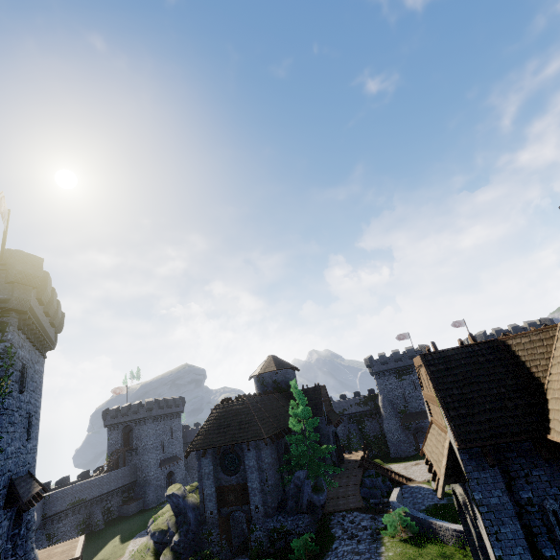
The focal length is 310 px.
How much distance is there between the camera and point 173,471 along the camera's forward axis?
58.5 m

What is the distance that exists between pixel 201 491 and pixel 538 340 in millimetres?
25141

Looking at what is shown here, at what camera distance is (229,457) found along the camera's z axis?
81.2 ft

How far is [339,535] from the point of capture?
19256mm

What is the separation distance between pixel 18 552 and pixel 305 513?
676 inches

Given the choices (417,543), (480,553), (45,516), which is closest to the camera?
(480,553)

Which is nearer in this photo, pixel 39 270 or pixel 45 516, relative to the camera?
pixel 39 270

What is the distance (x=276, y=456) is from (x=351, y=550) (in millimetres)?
9725

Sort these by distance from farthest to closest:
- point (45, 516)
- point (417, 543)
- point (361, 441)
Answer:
point (361, 441), point (45, 516), point (417, 543)

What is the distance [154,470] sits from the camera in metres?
54.5

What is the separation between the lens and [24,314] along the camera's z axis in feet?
56.4

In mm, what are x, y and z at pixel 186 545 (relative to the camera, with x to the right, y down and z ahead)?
(-6798, 19371, 22132)

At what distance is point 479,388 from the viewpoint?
11152 millimetres

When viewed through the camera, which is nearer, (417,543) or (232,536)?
(417,543)

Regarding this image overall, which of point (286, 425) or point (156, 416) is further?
point (156, 416)

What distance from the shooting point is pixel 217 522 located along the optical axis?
75.6ft

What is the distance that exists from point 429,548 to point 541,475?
32.1 feet

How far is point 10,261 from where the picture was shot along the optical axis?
54.8 feet

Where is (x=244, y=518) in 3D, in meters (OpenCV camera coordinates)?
(-3.05, 20.34, 25.86)

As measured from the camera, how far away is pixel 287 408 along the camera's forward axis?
1307 inches

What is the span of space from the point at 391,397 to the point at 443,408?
162 ft

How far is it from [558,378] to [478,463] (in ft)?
12.3

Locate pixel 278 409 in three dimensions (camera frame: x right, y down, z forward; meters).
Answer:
(-0.13, 13.23, 30.87)
